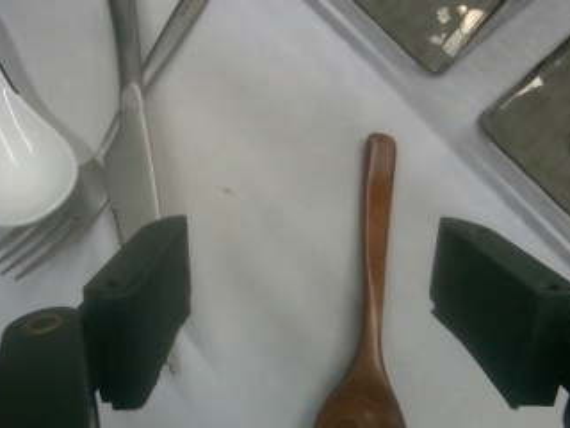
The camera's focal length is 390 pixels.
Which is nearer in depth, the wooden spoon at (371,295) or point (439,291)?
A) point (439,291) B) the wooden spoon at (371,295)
A
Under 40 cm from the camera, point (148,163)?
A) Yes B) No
A
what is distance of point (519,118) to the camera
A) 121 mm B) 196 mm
B
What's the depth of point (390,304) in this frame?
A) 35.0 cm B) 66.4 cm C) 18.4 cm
C
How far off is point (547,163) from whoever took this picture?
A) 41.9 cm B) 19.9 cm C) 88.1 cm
B
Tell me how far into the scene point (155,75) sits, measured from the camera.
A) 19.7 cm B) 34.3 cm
A
